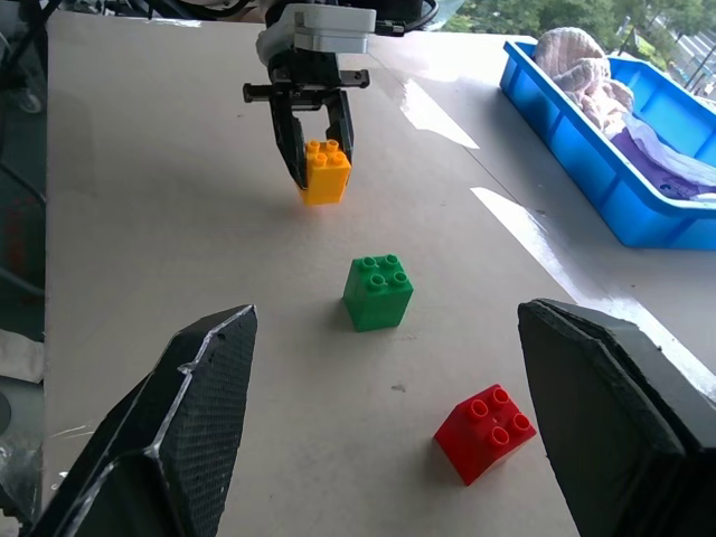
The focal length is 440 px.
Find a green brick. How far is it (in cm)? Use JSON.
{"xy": [378, 288], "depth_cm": 25.0}
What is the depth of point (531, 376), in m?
0.10
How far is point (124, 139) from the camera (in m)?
0.36
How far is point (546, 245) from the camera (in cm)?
36.7
